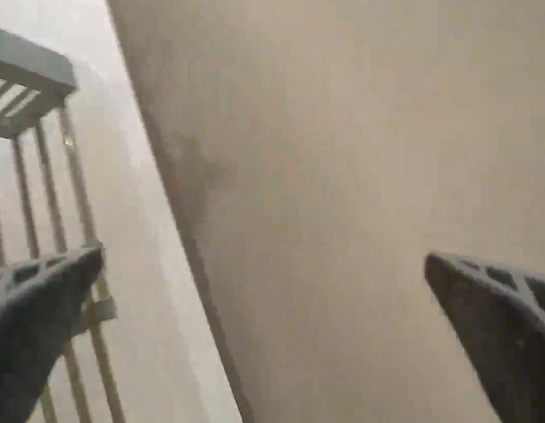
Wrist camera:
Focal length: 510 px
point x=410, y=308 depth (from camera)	95.0 centimetres.
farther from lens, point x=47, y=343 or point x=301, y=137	Point x=301, y=137.
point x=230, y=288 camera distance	112.4 centimetres.
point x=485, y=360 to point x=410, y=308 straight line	89.1 centimetres.
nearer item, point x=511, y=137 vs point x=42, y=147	Point x=42, y=147.
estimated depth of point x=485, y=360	9.7 centimetres.
